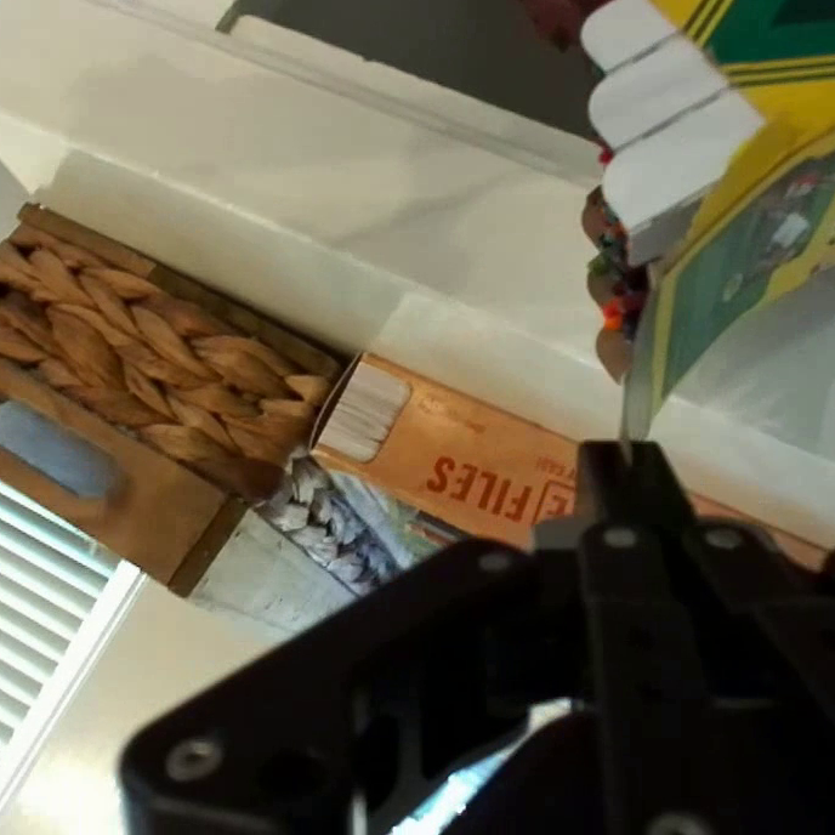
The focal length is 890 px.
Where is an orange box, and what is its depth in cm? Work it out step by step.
Pixel: (461, 460)
Endpoints: (426, 511), (475, 399)
Size in pixels = sqrt((475 - 426)**2 + (511 - 399)**2) = 122 px
Physical size ~ 5.2 cm
Depth = focal length * physical size / size in pixels = 890 * 5.2 / 122 = 37.9 cm
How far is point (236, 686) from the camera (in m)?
0.095
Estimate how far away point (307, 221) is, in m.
0.320
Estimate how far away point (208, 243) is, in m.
0.369
